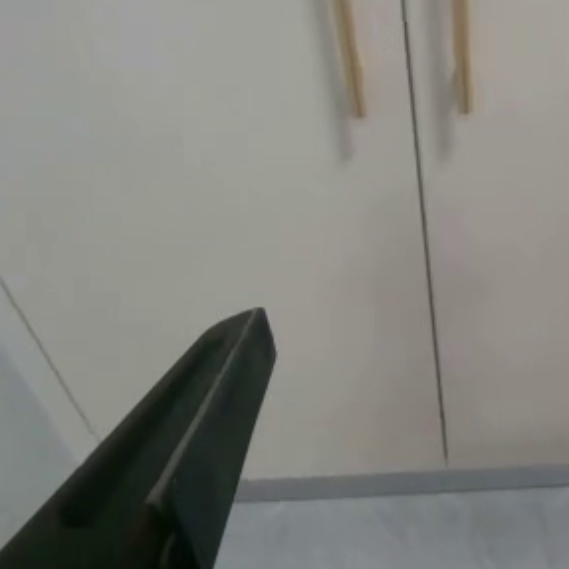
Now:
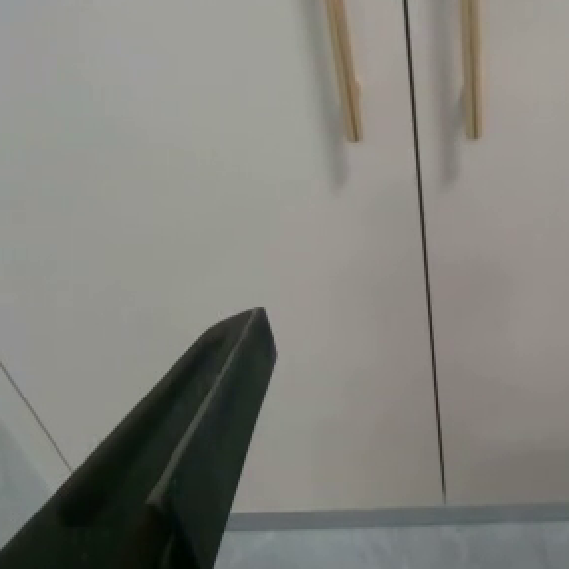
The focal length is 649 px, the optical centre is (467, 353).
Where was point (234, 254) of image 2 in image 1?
[250, 226]
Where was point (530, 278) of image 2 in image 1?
[520, 245]
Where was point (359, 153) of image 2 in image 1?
[363, 132]
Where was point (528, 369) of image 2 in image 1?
[521, 333]
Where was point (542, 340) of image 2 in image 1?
[533, 304]
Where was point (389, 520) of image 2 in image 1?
[394, 489]
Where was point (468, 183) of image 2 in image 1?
[462, 156]
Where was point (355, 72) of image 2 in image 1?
[358, 54]
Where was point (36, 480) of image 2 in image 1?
[65, 453]
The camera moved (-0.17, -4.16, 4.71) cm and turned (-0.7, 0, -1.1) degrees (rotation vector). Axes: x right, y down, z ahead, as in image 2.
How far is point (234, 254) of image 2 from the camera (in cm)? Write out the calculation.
Match in image 1: (250, 226)
Lens distortion: small
Corrected for the turn = (250, 226) rotated by (0.7, 0, 1.1) degrees = (252, 214)
Parallax in y = 214 − 254 = -40 px
Pixels from centre = 214 − 353 = -139 px
Depth = (focal length × move down − pixels from centre × move ahead) / parallax = (649 × (-4.16) − (-139) × 4.71) / (-40) = (-2699.84 − (-654.69)) / (-40) = -2045.15 / (-40) = 51.1 cm
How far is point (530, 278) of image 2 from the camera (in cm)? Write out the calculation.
Match in image 1: (520, 245)
Lens distortion: small
Corrected for the turn = (520, 245) rotated by (0.7, 0, 1.1) degrees = (522, 238)
Parallax in y = 238 − 278 = -40 px
Pixels from centre = 238 − 353 = -115 px
Depth = (focal length × move down − pixels from centre × move ahead) / parallax = (649 × (-4.16) − (-115) × 4.71) / (-40) = (-2699.84 − (-541.65)) / (-40) = -2158.19 / (-40) = 54.0 cm
